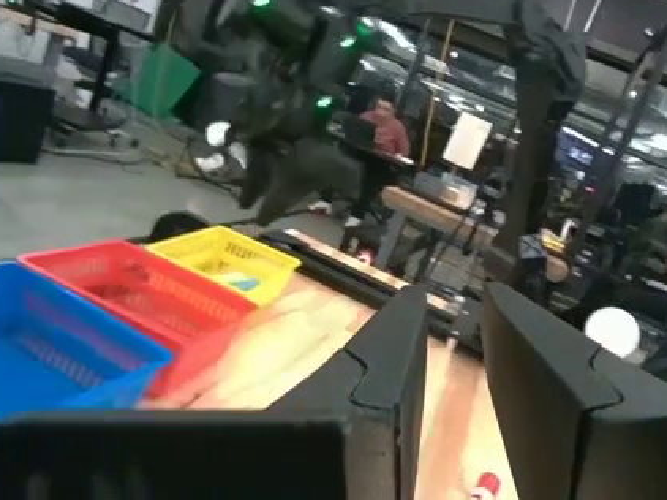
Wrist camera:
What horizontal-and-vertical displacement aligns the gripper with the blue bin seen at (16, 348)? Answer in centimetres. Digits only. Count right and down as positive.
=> (-29.4, 15.5)
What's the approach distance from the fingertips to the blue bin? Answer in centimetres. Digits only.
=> 21.2
